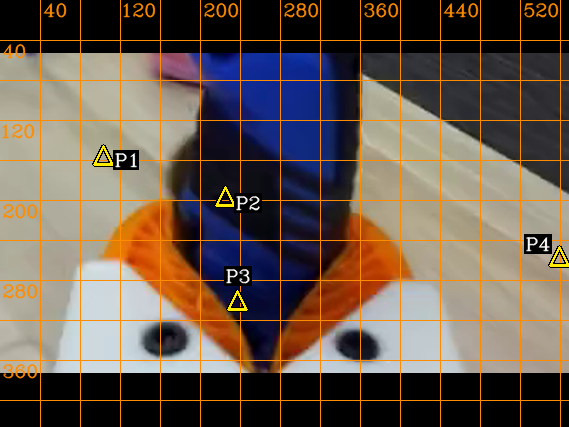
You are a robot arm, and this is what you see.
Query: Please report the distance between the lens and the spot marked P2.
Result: Roughly 0.16 meters
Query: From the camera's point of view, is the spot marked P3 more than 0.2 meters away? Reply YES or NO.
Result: NO
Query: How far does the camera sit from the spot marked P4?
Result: Roughly 0.63 meters
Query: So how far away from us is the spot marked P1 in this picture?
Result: Roughly 0.73 meters
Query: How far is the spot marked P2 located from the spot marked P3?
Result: Roughly 0.03 meters
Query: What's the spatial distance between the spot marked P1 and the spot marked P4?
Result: Roughly 0.51 meters
